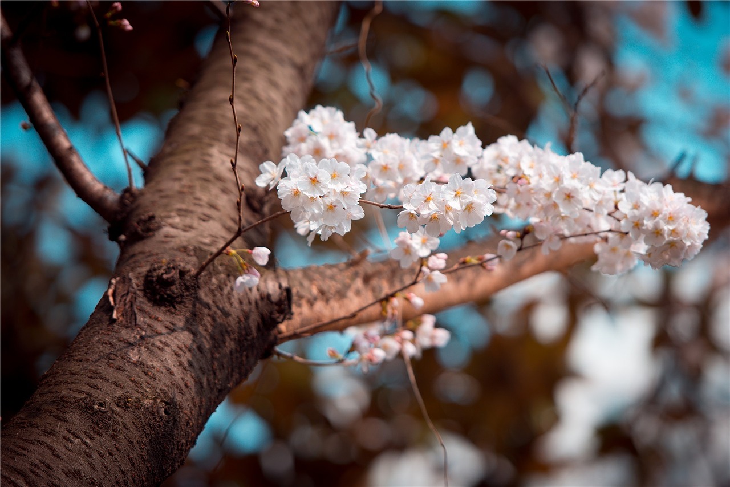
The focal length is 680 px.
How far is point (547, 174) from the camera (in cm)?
63.3
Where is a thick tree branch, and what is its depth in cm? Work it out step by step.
Pixel: (393, 279)
Opposite edges: (279, 325), (591, 255)
Size in the image = sqrt((591 - 279)^2 + (325 - 255)^2) = 320 px
Actual size ≈ 36.7 cm
Depth = focal length * actual size / size in the image = 680 * 36.7 / 320 = 78.0 cm
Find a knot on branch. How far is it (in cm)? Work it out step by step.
Pixel: (169, 283)
Opposite edges: (145, 284), (195, 281)
Size in the image = sqrt((195 - 145)^2 + (284 - 281)^2) = 50 px
Actual size ≈ 4.4 cm
Depth = focal length * actual size / size in the image = 680 * 4.4 / 50 = 59.8 cm
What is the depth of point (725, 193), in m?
1.050
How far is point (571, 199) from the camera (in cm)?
62.5
